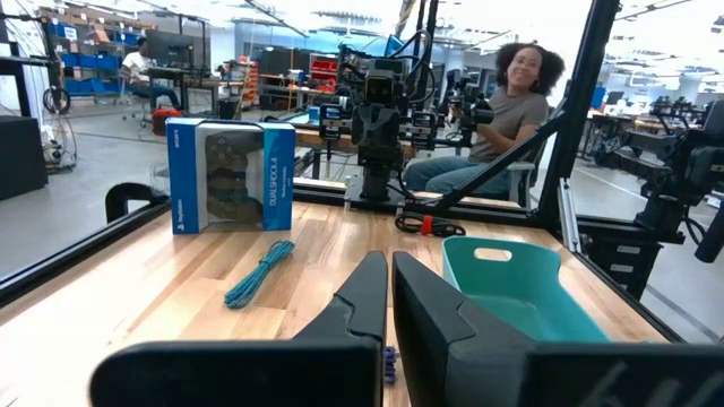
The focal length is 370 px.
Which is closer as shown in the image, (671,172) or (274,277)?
(274,277)

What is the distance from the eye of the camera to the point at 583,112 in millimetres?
669

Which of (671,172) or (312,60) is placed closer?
(671,172)

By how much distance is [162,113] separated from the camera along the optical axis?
4.305 metres

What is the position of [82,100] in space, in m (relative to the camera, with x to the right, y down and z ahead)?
(-3.762, -1.414, 4.823)

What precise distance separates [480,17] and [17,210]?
442.5 cm

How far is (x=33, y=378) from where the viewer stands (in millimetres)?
287

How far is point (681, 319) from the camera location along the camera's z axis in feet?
6.386

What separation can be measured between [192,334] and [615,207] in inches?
151.80

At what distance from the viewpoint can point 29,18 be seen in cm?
323.3

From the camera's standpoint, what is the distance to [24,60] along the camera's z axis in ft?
10.037

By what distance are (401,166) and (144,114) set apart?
526.4 cm

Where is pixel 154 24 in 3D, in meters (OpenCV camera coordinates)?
(-2.698, -2.338, 4.655)

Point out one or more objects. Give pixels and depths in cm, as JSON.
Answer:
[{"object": "seated person", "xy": [505, 119], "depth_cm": 165.4}]

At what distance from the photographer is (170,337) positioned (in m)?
0.345

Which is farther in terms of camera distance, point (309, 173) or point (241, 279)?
point (309, 173)

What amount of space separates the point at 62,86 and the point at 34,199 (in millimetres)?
1603

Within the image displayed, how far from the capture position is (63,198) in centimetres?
248.0
